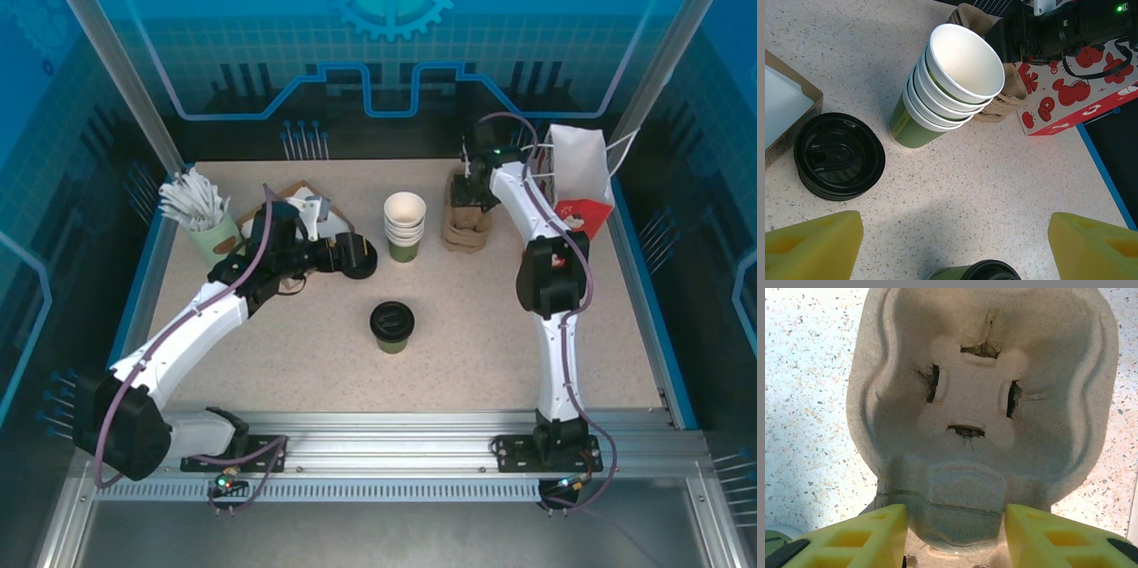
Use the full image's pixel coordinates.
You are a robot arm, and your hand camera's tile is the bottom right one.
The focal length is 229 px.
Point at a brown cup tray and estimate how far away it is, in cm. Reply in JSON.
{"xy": [980, 405], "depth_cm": 12.6}
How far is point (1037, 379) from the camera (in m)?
0.11
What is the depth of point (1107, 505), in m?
0.18
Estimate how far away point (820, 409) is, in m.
0.19
